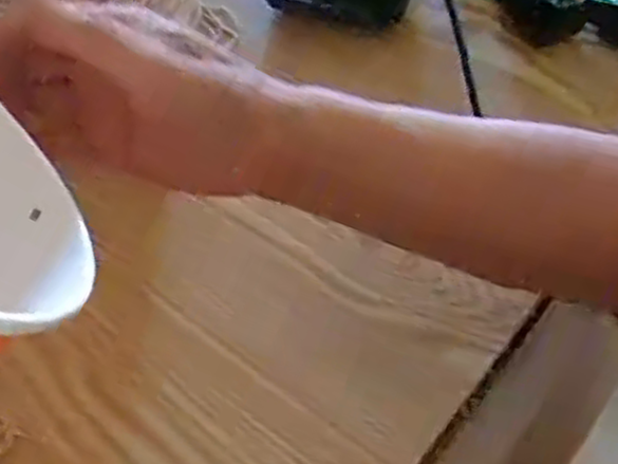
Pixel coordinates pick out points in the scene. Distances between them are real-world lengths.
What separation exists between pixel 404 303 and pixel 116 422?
0.610 feet

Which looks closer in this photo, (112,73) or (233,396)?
(112,73)

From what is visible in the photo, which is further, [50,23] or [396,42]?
[396,42]

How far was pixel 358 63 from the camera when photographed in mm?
597

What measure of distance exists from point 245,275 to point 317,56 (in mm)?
189

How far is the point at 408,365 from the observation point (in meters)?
0.482

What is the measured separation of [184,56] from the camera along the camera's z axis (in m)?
0.330

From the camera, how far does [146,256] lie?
20.01 inches

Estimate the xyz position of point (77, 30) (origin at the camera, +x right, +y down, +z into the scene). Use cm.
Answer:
(-9.5, -8.3, 32.0)

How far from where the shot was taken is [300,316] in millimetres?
494

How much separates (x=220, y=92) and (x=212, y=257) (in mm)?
187

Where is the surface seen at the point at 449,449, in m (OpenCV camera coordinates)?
(0.078, 0.123, 0.459)

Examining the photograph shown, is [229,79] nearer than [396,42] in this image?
Yes

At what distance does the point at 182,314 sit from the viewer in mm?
496

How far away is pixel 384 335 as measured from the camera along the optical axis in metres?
0.489

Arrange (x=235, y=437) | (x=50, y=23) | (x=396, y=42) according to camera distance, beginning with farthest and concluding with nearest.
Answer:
(x=396, y=42) > (x=235, y=437) > (x=50, y=23)

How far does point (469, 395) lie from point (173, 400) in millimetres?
173

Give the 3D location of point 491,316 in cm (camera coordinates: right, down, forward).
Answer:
(10.8, 5.0, 48.8)

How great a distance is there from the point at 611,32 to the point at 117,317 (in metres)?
0.393

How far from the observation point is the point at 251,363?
48.3 cm

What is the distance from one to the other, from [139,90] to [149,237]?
190 mm

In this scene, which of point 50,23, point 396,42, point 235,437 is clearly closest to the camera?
point 50,23

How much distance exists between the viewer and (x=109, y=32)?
32.0 cm
